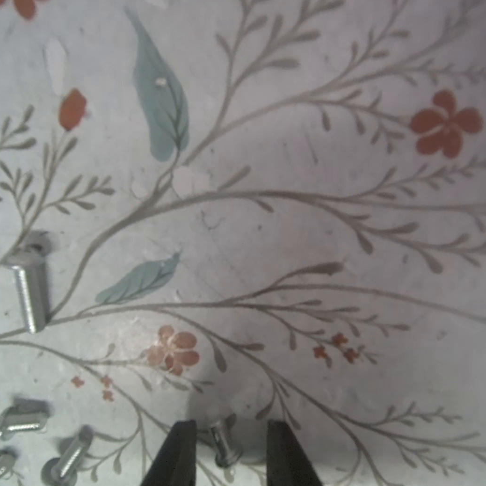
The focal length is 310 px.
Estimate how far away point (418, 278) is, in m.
0.082
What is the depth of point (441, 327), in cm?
8.5
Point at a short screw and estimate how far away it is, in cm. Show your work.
Pixel: (228, 452)
Edges: (212, 424), (232, 464)
Apparent size = √((232 - 212)² + (464 - 424)²) = 45 px
Physical size ≈ 1.4 cm
Distance = focal length × physical size / apparent size = 310 × 1.4 / 45 = 9.6 cm
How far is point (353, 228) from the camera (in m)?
0.081
